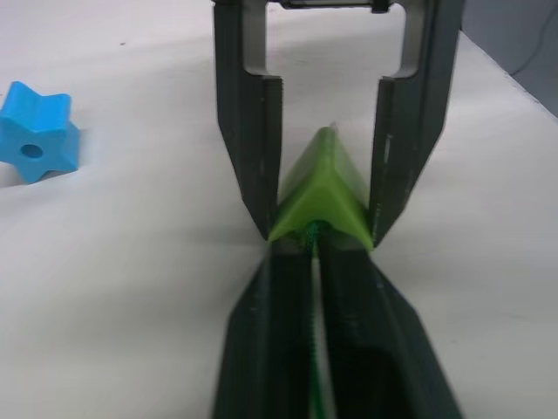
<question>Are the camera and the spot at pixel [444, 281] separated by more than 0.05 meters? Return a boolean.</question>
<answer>True</answer>
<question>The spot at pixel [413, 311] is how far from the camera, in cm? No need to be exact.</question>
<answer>7 centimeters.</answer>
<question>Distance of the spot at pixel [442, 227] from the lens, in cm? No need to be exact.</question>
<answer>11 centimeters.</answer>
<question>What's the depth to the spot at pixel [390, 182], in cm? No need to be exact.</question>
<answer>9 centimeters.</answer>
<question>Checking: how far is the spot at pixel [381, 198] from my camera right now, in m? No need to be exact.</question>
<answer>0.10 meters.</answer>
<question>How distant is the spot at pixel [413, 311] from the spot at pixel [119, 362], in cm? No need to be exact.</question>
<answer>8 centimeters.</answer>
